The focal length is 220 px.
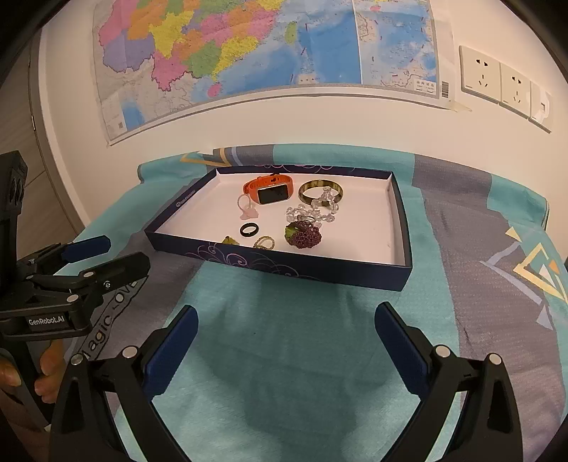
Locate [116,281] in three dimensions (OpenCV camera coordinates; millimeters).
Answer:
(-103, 22, 102)

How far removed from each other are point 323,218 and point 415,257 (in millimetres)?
116

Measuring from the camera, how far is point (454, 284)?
16.1 cm

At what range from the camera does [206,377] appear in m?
0.133

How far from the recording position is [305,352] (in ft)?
0.472

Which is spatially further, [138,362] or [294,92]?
[294,92]

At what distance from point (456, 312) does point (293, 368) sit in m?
0.146

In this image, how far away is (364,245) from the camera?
21.7cm

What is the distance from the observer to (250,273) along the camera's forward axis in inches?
8.19

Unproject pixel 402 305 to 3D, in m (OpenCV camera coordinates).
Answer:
(0.098, 0.049, 0.159)

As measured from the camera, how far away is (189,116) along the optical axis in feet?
1.287

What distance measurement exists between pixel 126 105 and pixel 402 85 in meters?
0.677

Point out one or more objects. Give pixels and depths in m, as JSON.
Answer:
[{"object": "jewelry", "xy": [294, 214], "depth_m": 0.266}, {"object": "tray", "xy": [284, 265], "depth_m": 0.189}, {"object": "cloth-covered bench", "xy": [302, 338], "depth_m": 0.153}]

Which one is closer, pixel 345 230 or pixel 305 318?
pixel 305 318

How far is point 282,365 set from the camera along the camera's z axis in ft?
0.453

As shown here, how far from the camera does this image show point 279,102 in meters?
0.329

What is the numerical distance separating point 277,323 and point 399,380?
0.104m

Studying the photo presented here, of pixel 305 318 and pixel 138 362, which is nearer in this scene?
pixel 138 362
